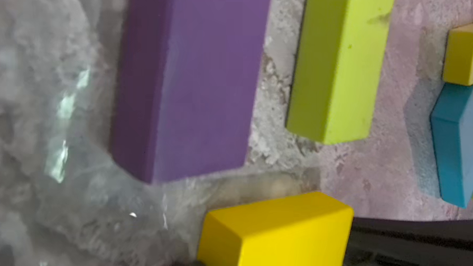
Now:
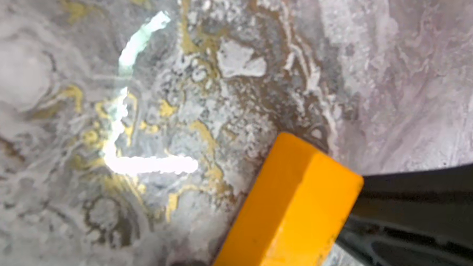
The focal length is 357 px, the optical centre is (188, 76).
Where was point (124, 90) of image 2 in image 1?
out of view
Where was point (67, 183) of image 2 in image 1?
out of view
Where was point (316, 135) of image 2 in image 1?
out of view
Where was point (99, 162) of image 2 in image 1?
out of view
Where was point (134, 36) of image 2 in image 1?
out of view
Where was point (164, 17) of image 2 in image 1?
out of view
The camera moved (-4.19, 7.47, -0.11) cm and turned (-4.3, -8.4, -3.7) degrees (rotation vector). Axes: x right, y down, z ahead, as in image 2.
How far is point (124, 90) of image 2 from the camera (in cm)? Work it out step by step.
In image 1: out of view, so can't triangulate
Depth by eye ~ 7.5 cm
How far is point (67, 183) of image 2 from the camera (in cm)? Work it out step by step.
In image 1: out of view, so can't triangulate
Depth by eye ~ 7.4 cm
